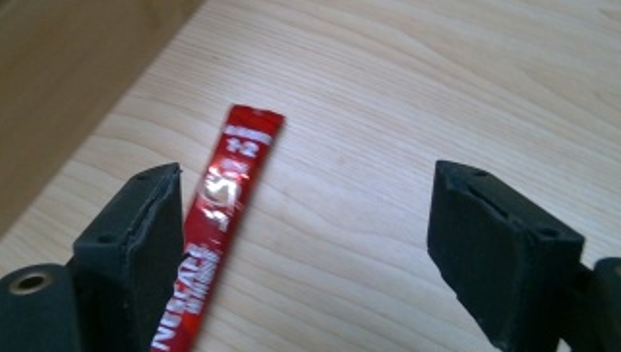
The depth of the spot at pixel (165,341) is 5.8 inches.
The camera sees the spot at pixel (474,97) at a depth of 8.0 inches.
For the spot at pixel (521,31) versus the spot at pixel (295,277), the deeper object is the spot at pixel (521,31).
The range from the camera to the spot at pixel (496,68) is 8.3 inches.
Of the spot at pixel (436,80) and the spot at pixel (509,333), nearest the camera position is the spot at pixel (509,333).
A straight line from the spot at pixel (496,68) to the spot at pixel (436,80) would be 1.2 inches long.
